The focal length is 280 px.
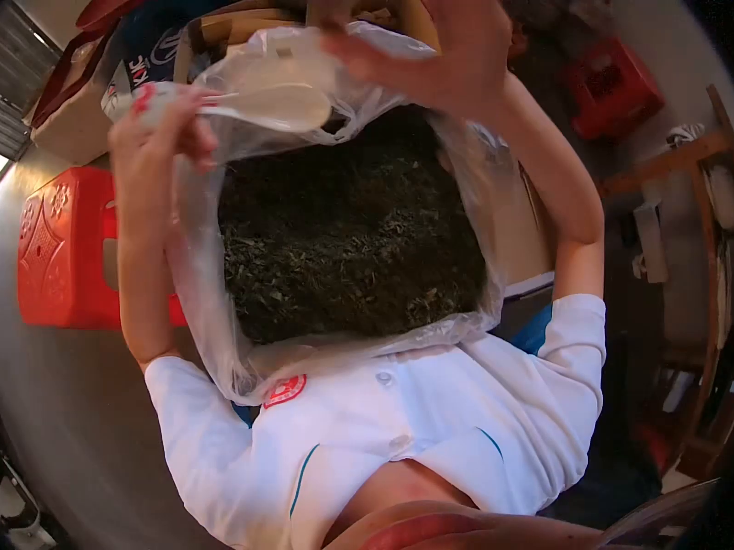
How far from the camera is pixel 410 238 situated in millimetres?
272

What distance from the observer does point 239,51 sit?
145 mm

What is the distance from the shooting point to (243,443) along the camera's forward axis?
0.191 m

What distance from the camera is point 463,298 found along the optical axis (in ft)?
0.881

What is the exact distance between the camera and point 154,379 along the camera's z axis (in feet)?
0.750

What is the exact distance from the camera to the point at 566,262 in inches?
9.38

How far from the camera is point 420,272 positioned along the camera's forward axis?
0.839 ft
